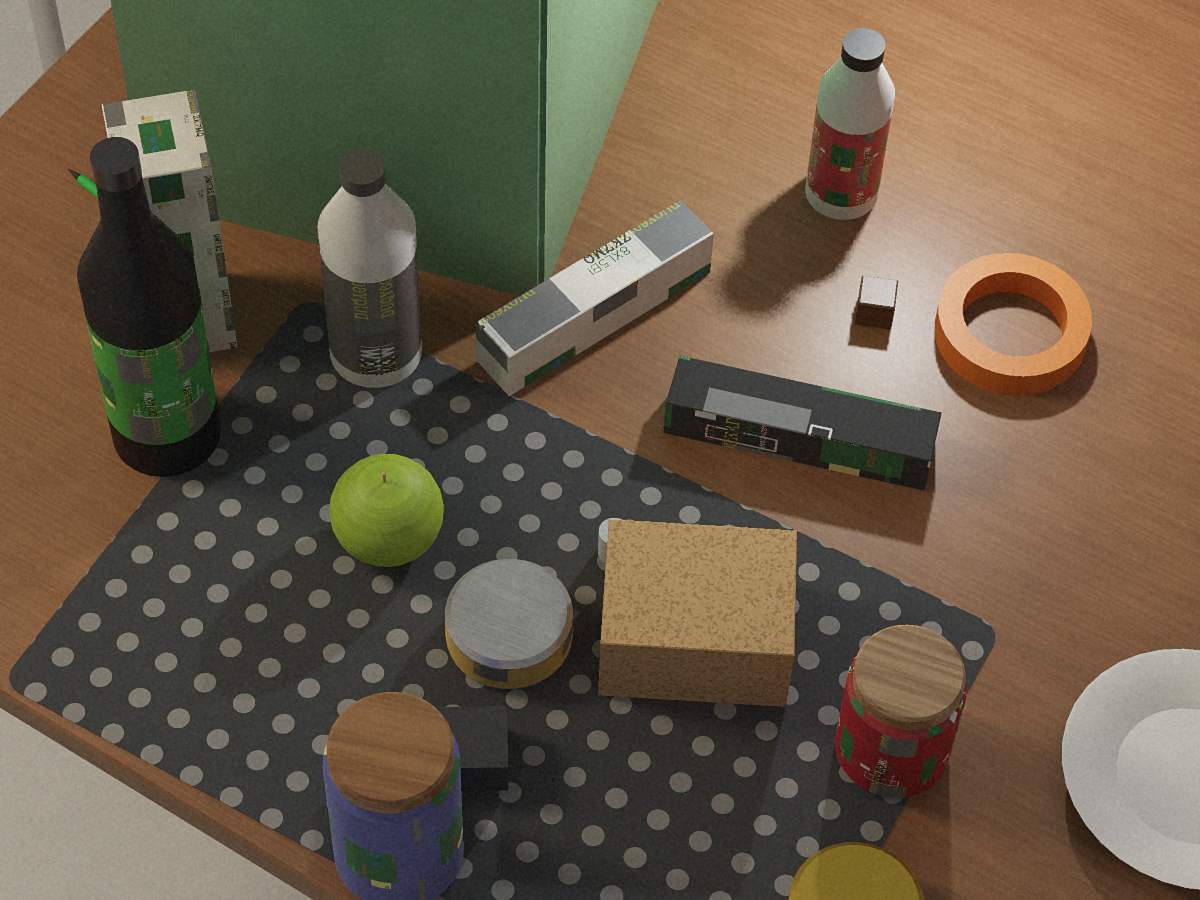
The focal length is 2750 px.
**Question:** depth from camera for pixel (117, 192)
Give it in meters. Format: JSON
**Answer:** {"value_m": 1.70}

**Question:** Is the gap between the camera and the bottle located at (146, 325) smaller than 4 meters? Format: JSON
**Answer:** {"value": true}

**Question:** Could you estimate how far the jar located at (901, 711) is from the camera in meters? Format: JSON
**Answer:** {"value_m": 1.71}

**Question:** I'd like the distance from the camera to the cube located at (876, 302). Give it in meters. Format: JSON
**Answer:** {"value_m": 1.98}

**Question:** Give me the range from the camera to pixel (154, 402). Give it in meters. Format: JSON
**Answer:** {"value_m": 1.84}

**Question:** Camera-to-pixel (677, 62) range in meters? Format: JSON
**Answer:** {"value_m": 2.14}

